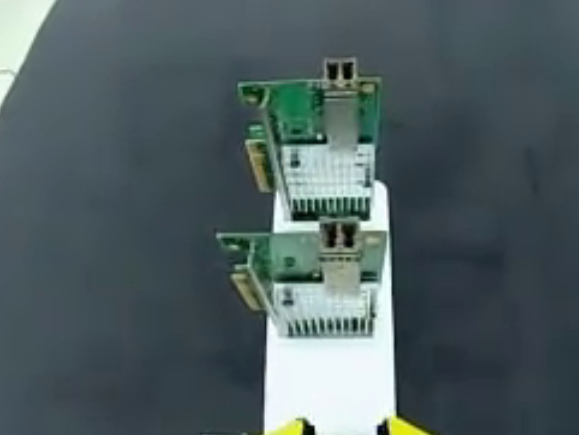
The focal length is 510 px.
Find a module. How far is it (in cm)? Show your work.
Pixel: (313, 138)
Edge pixels: (246, 143), (378, 136)
Span in the image = sqrt((378 - 246)^2 + (143 - 136)^2) = 132 px
Real span: about 6.7 cm
Depth = focal length * real span / span in the image = 510 * 6.7 / 132 = 25.9 cm
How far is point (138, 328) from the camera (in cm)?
32.1
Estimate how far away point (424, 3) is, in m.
0.447
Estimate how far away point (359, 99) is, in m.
0.222
